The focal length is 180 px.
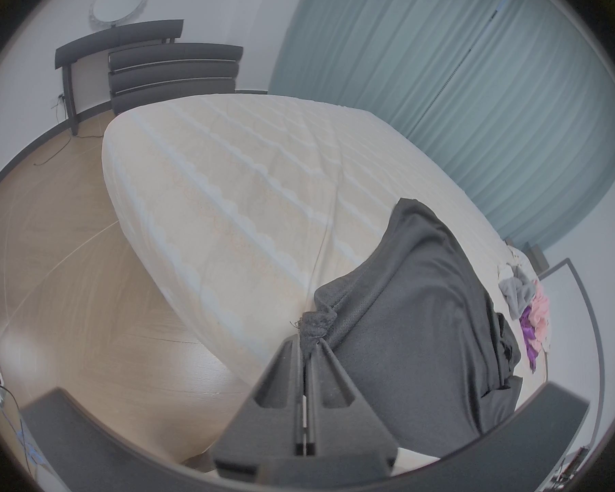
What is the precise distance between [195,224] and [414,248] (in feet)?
0.951

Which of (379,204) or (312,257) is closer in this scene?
(312,257)

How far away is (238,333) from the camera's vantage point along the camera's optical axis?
0.133m

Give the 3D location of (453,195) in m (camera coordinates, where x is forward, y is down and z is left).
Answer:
(0.672, -0.238, -0.684)

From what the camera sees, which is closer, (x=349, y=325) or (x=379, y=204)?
(x=349, y=325)

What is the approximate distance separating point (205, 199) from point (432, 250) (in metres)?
0.340

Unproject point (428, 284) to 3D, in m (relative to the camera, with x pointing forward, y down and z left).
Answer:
(0.214, 0.053, -0.168)

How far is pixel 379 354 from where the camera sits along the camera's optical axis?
0.136 metres

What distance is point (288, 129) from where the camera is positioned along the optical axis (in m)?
0.339

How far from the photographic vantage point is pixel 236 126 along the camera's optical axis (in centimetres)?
27.8

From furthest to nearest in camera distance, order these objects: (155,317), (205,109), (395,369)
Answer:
1. (155,317)
2. (205,109)
3. (395,369)

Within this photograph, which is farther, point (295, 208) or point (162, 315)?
point (162, 315)

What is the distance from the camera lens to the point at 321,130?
41.0 centimetres

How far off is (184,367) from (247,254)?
18.74 inches

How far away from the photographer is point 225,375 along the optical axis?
39.8cm

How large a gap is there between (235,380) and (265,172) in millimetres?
530

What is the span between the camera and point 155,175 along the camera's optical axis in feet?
0.544

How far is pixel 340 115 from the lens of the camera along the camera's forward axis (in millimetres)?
619

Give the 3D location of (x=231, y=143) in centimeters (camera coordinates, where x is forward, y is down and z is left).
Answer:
(24.3, -16.2, 11.9)

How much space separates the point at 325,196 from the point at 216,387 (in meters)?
0.551

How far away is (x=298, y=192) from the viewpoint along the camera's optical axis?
0.232 metres

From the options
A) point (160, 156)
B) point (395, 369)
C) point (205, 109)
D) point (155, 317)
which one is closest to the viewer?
point (395, 369)

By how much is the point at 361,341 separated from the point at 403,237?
16.8cm
